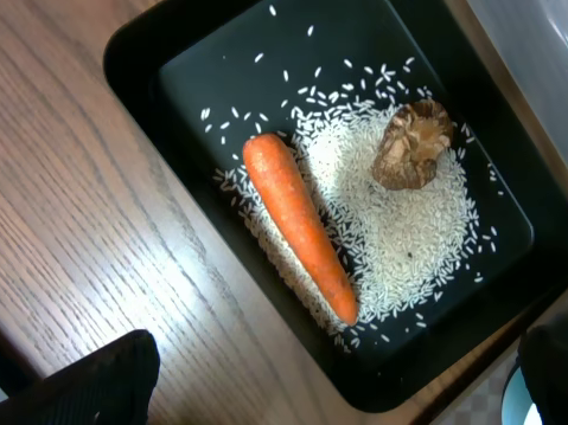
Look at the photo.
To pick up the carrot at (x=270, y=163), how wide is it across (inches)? I'd estimate 0.9in.
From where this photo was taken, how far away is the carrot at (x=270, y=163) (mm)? About 226mm.
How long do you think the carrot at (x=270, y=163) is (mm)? Around 132mm, longest side.
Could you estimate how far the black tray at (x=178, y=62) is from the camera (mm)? Approximately 245mm.
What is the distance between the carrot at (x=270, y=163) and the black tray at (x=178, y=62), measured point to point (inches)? My estimate is 3.7in.
